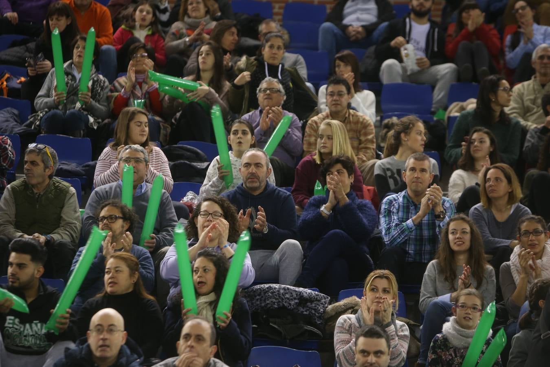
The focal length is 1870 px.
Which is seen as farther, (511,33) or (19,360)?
(511,33)

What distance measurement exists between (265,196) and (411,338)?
1537mm

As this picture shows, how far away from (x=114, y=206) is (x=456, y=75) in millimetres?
6574

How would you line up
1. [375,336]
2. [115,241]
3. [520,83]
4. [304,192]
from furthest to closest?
[520,83] → [304,192] → [115,241] → [375,336]

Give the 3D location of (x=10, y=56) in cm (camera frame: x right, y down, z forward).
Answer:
(-216, -104, 1531)

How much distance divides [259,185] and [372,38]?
21.5ft

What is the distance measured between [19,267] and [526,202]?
4154mm

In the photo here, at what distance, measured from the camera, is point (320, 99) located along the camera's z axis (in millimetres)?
14211

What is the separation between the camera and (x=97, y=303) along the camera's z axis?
8.75 metres

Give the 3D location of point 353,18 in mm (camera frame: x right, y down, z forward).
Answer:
(717, -1512, 17203)

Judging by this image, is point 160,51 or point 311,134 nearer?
point 311,134

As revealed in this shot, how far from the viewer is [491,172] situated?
36.1 ft

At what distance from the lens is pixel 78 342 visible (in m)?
8.18

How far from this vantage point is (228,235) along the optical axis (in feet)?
32.3

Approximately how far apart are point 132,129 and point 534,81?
13.3 ft

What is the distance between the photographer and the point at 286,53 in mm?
15258

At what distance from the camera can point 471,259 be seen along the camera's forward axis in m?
9.92

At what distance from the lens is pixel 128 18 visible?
52.4 ft

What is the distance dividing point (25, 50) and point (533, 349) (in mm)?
7857

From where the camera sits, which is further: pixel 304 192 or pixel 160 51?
pixel 160 51

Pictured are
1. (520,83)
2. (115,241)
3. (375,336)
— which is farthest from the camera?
(520,83)

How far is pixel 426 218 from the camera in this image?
10.7m

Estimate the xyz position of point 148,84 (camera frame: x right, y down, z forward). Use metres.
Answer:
(-0.93, -0.72, 13.73)
